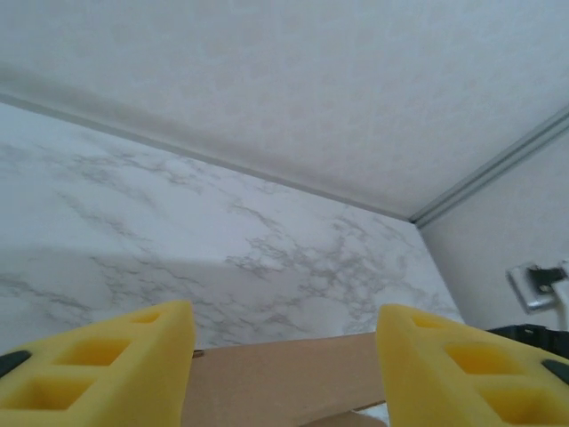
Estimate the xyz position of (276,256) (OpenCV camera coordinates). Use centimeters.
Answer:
(-0.9, 6.4, 50.4)

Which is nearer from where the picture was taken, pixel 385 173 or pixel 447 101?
pixel 447 101

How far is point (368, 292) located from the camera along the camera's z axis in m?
0.587

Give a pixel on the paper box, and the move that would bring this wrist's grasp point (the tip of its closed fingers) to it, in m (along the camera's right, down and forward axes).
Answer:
[284, 378], offset (0.000, 0.070, 0.113)

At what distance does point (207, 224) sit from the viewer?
18.18 inches

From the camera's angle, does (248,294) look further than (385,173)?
No

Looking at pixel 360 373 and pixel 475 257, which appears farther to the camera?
pixel 475 257

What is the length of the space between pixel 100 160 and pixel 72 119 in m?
0.070

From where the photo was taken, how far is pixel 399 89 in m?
0.536

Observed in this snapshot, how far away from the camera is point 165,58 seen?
0.416 metres

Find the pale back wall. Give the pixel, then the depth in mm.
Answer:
(268, 80), 473 mm

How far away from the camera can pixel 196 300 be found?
1.276 ft

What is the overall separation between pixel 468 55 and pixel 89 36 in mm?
506

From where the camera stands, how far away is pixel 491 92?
58.7 centimetres

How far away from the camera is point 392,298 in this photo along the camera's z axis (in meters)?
0.618

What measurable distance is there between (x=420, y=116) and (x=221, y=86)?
0.346 meters

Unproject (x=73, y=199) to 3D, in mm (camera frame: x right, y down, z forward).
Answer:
(-225, -13, 370)

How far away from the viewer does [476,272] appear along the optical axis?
0.773 metres

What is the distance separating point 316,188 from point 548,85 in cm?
44.4
